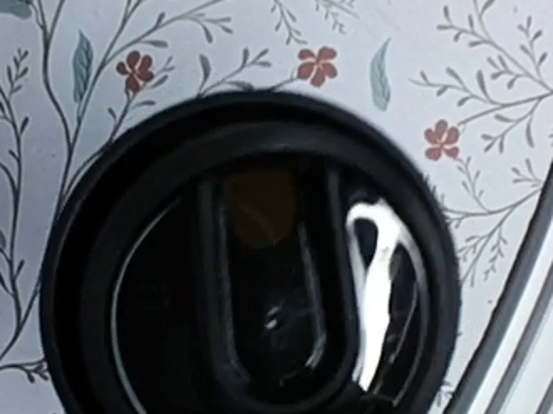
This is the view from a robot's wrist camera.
| viewer distance to pixel x=2, y=7 | 20.6 centimetres |
| depth at pixel x=253, y=401 | 11.7 centimetres |
| depth to pixel x=198, y=2 | 22.2 centimetres |
| pixel x=119, y=4 range from camera | 21.6 centimetres |
| 3D distance between pixel x=292, y=29 and pixel x=480, y=144 | 9.7 centimetres |
